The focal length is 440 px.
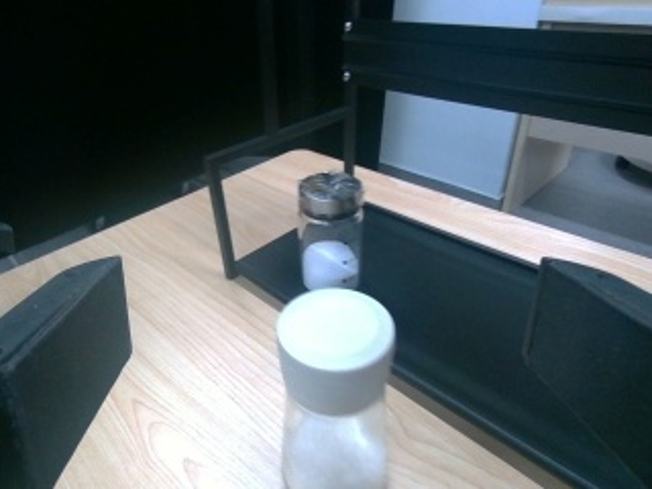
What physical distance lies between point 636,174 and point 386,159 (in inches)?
44.92

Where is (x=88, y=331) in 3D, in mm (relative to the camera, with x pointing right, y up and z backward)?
(-41, -15, -74)

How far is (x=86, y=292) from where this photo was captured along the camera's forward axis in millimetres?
73

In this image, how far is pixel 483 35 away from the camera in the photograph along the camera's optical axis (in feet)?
1.250

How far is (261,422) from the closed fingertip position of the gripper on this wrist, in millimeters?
244

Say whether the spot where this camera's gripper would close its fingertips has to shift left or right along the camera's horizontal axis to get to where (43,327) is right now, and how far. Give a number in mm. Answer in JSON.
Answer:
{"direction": "left", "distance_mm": 42}

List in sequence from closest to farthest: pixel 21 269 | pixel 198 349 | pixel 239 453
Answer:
1. pixel 239 453
2. pixel 198 349
3. pixel 21 269

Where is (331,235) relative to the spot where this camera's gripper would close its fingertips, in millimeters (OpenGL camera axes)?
(5, 15, -275)

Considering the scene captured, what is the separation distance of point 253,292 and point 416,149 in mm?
1642

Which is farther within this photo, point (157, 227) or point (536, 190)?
point (536, 190)

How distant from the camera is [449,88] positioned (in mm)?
422

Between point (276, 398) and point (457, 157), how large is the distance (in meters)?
1.683

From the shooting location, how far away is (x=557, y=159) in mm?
2057

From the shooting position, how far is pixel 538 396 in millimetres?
335

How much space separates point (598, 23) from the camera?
4.321 ft

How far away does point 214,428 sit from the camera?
31.4 centimetres

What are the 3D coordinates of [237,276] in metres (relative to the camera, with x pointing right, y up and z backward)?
(-0.096, -0.034, -0.473)

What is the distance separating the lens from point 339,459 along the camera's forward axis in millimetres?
228

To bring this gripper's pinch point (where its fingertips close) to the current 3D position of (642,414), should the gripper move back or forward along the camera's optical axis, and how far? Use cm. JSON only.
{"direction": "back", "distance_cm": 3.9}

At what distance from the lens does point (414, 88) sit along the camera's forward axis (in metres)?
0.449

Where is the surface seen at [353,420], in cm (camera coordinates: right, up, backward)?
(1.3, -8.7, -22.1)

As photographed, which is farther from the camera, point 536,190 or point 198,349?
point 536,190

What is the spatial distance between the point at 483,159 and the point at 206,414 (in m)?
1.684

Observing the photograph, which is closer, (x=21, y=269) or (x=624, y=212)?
(x=21, y=269)

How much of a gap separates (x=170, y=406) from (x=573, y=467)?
0.907 ft

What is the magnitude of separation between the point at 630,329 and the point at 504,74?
1.176ft

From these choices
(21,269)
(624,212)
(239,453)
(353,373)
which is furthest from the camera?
(624,212)
